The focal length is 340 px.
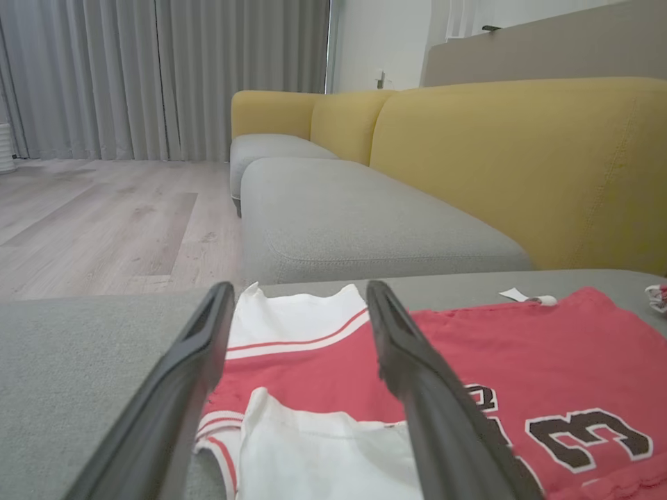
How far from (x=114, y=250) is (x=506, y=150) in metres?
1.387

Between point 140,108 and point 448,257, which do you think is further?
point 140,108

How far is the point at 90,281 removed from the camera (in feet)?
3.432

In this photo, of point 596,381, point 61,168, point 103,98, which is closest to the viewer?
point 596,381

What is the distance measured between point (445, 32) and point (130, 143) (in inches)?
112.20

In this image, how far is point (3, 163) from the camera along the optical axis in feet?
7.394

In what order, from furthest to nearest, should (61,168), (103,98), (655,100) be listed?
1. (103,98)
2. (61,168)
3. (655,100)

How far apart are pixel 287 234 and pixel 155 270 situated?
76.3 centimetres

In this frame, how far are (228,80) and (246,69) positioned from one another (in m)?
0.203

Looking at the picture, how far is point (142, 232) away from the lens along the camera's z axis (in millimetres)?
1477

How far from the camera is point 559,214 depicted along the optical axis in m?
0.729

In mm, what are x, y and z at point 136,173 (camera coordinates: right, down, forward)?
(-1582, -617, 2589)

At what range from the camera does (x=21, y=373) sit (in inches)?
9.02

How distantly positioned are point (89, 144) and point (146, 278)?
108.61 inches

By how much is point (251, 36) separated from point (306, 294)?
3482 millimetres

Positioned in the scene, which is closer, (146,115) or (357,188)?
(357,188)

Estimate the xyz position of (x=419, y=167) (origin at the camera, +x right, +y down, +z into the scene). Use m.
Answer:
(0.298, -0.291, 1.239)

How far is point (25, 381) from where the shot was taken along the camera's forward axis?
223 mm

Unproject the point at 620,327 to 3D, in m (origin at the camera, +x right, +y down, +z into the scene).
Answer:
(0.285, 0.077, 0.353)

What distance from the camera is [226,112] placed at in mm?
3268

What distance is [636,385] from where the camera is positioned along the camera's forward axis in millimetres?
279

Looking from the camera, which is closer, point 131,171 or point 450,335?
point 450,335

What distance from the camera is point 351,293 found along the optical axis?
1.163 ft
